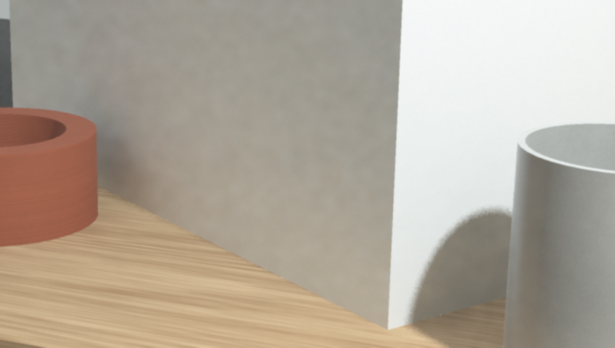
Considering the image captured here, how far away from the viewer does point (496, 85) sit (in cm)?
57.3

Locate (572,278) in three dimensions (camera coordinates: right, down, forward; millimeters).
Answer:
(99, 39, 487)

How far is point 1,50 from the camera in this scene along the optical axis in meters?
5.264

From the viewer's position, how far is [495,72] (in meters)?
0.570

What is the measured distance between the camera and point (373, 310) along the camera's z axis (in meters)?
0.573

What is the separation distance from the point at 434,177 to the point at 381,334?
7.2 cm

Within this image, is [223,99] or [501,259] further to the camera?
[223,99]

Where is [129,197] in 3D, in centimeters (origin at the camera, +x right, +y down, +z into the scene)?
(-10.1, 1.3, 74.0)

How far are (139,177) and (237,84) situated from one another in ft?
0.392

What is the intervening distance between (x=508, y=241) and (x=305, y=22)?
13.8 centimetres

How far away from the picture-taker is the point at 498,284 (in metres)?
0.604

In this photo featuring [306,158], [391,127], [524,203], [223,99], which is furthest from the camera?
[223,99]

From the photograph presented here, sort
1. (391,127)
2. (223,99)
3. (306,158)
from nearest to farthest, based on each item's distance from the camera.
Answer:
1. (391,127)
2. (306,158)
3. (223,99)

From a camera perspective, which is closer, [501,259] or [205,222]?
[501,259]

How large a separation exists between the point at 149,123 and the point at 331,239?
0.164m

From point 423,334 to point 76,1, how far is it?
318 mm

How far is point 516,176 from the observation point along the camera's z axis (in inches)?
20.13

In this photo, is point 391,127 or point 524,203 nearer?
point 524,203

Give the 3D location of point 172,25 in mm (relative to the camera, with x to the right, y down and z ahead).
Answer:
(-70, -77, 675)

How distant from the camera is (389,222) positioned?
555 mm

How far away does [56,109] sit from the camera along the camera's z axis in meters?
0.799

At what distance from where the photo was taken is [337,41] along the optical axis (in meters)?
0.566

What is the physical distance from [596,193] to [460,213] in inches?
4.34
